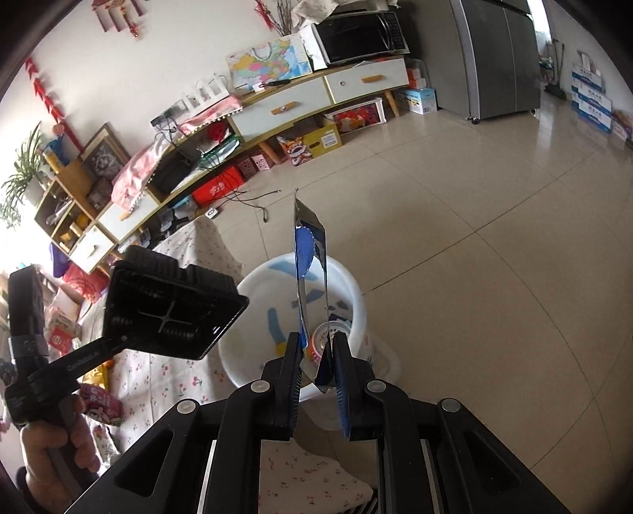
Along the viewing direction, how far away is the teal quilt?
I don't see the teal quilt anywhere in the frame.
Range to the spot at <218, 167>?
About 111.0 cm
Give a pixel on a white round plastic bin, and its distance along the optical axis in cm.
<352, 292>, 25.3 cm
Would you say the spot at <448, 170> or the spot at <248, 216> is farther from the camera?
The spot at <248, 216>
